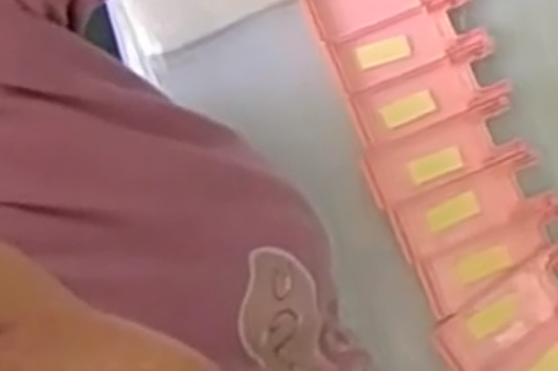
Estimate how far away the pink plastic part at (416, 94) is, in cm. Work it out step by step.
Edges: (353, 120), (492, 46)
Real size ≈ 10.6 cm
Size in the image = √((492 − 353)² + (120 − 46)²) = 157 px
Focal length ≈ 1040 px
Distance = focal length × real size ÷ size in the image = 1040 × 10.6 ÷ 157 = 70.2 cm
